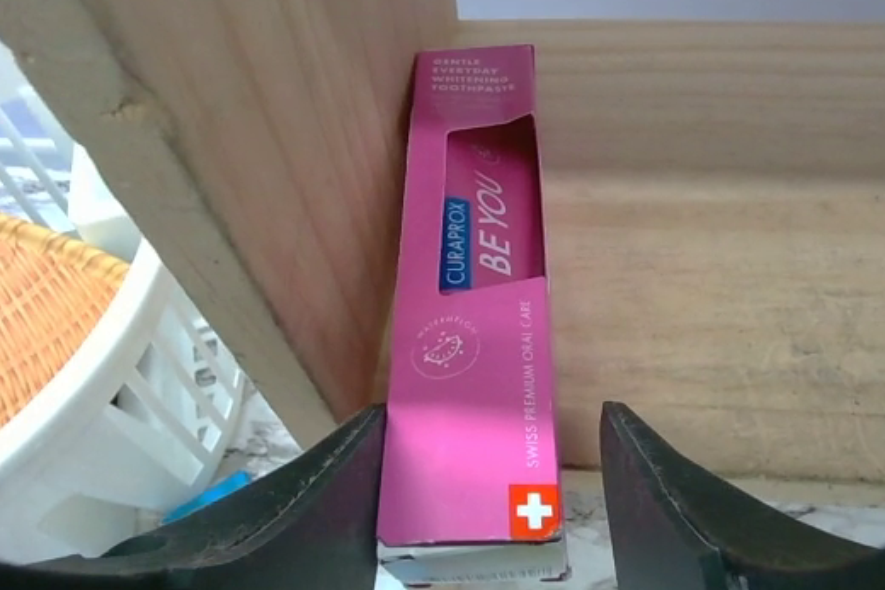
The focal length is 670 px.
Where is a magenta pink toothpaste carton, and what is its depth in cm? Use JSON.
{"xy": [479, 412], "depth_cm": 13.6}
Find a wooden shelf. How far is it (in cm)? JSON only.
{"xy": [790, 293], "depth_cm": 19.4}
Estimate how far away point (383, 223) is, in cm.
18.4
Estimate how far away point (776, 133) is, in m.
0.232
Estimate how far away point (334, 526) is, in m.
0.104
